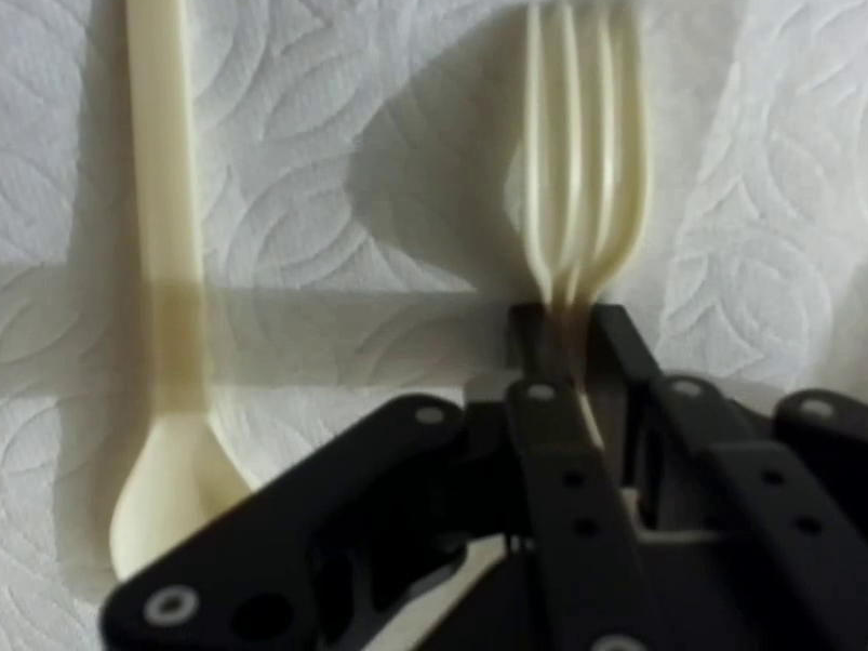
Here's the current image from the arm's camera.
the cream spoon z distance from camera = 152 millimeters
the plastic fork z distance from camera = 154 millimeters
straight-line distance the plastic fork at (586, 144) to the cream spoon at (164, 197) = 82 millimeters
